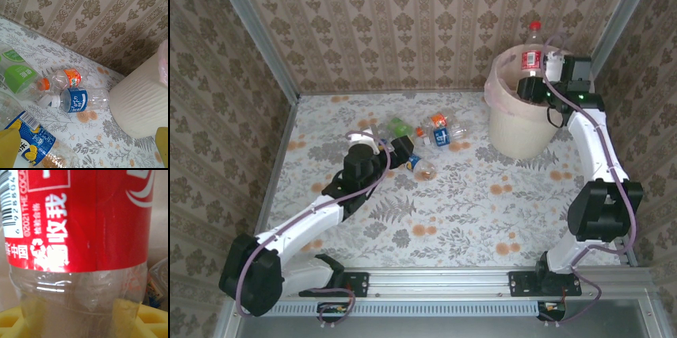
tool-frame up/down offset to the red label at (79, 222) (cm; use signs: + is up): 6.0
